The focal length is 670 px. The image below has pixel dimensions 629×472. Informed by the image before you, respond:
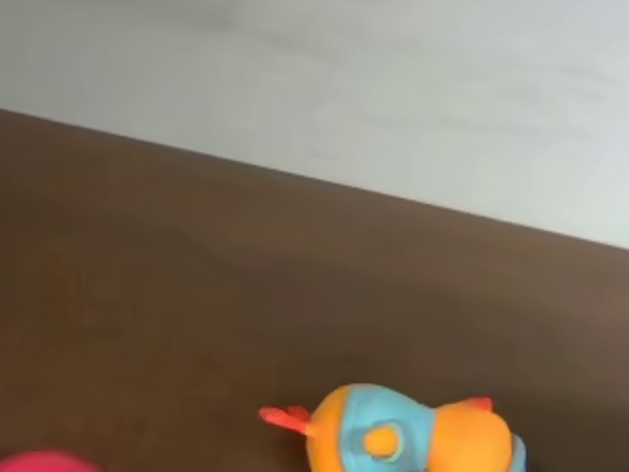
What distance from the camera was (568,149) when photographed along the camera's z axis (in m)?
0.588

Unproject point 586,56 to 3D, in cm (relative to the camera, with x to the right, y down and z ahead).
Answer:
(22.2, -14.6, 55.3)

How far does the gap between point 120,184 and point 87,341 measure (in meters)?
0.203

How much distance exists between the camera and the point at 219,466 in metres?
0.310

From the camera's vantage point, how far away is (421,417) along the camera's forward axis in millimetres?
293

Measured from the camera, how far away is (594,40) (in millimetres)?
547

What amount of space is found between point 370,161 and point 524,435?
12.22 inches

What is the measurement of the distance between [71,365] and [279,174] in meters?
0.317

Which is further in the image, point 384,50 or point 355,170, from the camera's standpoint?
point 355,170

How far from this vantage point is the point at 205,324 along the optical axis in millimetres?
405

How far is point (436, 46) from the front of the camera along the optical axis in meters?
0.564

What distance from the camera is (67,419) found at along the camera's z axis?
0.319 meters

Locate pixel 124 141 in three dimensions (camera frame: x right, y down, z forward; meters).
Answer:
(-0.178, -0.088, 0.629)

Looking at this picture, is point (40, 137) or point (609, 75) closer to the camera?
point (609, 75)

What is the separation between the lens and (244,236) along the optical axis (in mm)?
510

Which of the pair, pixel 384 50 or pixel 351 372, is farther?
pixel 384 50

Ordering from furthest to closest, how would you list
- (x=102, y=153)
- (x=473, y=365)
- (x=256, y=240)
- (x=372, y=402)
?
(x=102, y=153) → (x=256, y=240) → (x=473, y=365) → (x=372, y=402)

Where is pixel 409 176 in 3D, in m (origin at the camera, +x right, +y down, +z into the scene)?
(0.086, -0.054, 0.616)

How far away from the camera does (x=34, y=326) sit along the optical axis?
374 mm

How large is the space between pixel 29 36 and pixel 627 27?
0.508 m

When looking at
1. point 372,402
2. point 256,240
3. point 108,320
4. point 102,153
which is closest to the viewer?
point 372,402

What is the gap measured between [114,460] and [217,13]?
0.398 meters

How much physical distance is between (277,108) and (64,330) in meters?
0.303
